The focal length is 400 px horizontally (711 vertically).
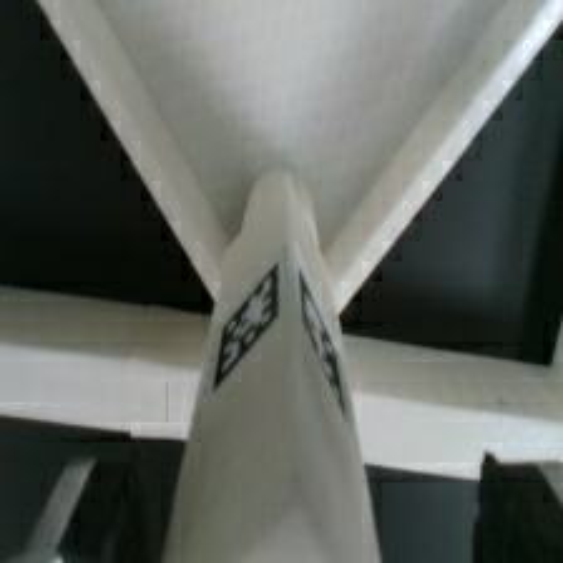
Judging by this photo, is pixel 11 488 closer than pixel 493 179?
No

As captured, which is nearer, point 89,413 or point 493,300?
point 89,413

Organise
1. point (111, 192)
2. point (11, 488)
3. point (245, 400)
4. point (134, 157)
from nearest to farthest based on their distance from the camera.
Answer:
point (245, 400), point (134, 157), point (111, 192), point (11, 488)

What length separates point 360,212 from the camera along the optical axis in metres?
0.178

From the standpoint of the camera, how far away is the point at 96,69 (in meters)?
0.148

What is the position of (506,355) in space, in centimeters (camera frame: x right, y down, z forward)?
(11.0, 2.2, 19.9)

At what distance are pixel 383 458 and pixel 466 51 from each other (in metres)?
0.104

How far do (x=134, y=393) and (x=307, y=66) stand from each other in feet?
0.347

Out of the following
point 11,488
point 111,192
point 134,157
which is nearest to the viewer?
point 134,157

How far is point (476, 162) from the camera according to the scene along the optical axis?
0.177m

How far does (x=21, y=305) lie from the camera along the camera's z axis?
0.179 metres

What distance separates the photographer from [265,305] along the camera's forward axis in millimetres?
101

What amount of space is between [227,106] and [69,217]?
78mm

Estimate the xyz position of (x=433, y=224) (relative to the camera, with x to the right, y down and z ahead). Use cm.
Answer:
(6.8, -1.4, 18.3)

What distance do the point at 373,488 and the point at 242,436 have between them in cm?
16.2

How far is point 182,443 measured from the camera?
20.9cm

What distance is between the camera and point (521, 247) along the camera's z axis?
186 mm

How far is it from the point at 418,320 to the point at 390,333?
0.54 inches

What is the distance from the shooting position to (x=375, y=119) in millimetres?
171

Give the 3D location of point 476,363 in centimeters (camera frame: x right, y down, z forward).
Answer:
(9.3, 2.4, 19.4)

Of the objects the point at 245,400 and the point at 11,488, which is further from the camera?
the point at 11,488

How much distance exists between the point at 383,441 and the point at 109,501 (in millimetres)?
129

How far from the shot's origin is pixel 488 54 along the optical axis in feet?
0.520
